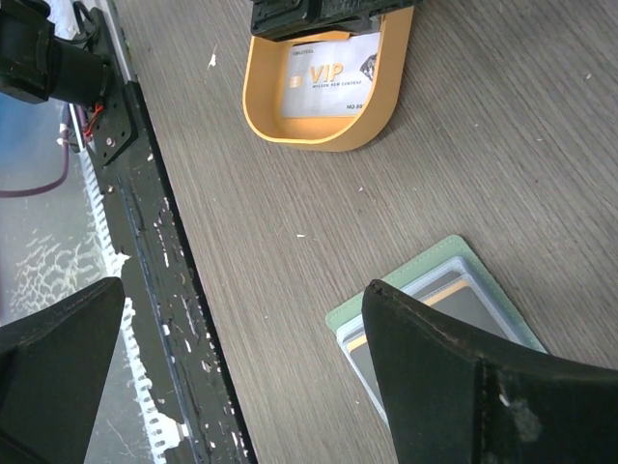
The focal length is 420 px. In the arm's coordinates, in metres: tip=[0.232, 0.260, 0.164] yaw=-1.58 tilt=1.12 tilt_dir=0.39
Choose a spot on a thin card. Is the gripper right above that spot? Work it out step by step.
Thin card: pixel (330, 67)
Going straight down, the gripper lands at: (392, 284)
Error right in the picture: about -0.032 m
Error up in the picture: about 0.152 m
Picture right, in the arm's axes = (cos(yaw), sin(yaw)) = (cos(-1.58), sin(-1.58)) = (-0.009, -1.000)
Picture up, in the arm's axes = (-sin(yaw), cos(yaw)) = (1.000, -0.009)
Move = error right * picture right + error up * picture up = -0.032 * (-0.009, -1.000) + 0.152 * (1.000, -0.009) = (0.152, 0.031) m
Goal = tip + move = (0.232, 0.260) + (0.152, 0.031) = (0.384, 0.291) m
Length of the move = sqrt(0.152^2 + 0.031^2) = 0.155 m
Lined up (within 0.02 m)? 0.155 >= 0.02, so no
